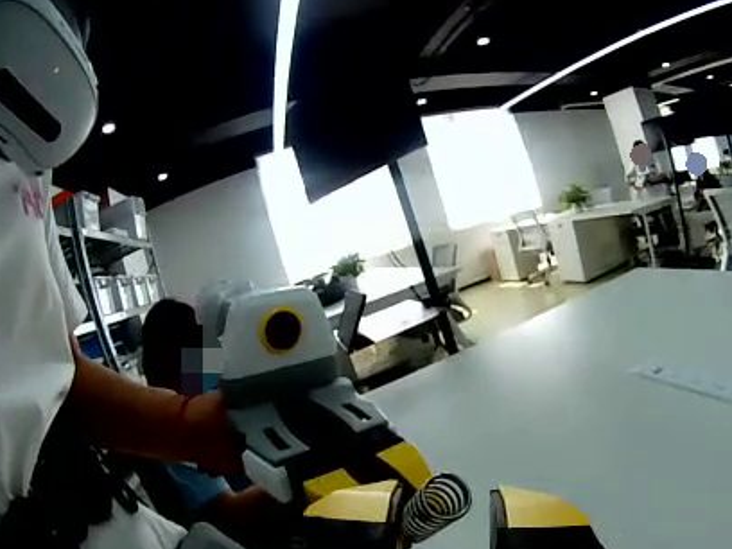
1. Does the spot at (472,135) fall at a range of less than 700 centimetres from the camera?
Yes.
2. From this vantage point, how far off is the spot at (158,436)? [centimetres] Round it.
27 centimetres.
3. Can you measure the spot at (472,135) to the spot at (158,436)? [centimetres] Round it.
539 centimetres.
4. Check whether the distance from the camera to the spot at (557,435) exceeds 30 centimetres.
Yes.
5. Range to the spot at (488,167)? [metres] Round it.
4.96 metres.
